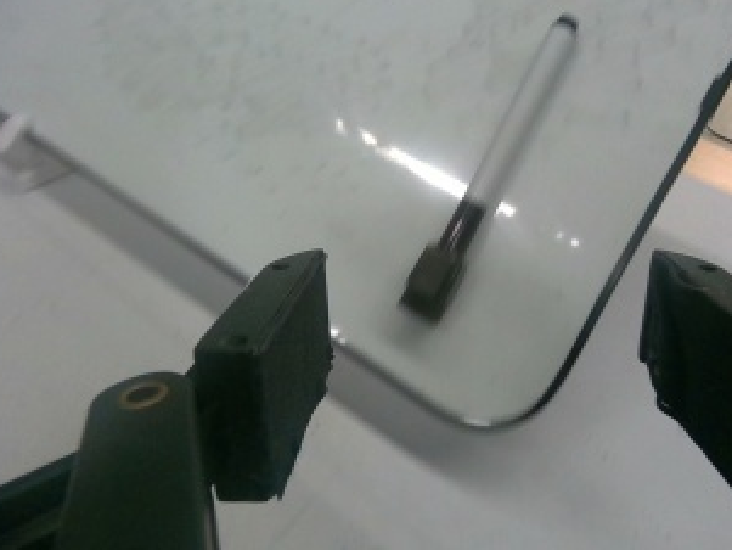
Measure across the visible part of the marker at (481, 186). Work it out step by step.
Actual span: about 12.4 cm
Opposite edges: (418, 313), (567, 14)
Span in the image = sqrt((567 - 418)^2 + (313 - 14)^2) = 334 px
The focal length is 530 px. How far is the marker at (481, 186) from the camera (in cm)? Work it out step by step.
Distance = focal length * actual span / span in the image = 530 * 12.4 / 334 = 19.7 cm
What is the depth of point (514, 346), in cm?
18.5
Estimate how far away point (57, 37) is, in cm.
26.9
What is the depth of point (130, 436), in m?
0.058
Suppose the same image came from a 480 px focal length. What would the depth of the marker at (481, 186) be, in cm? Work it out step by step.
Distance = focal length * actual span / span in the image = 480 * 12.4 / 334 = 17.8 cm
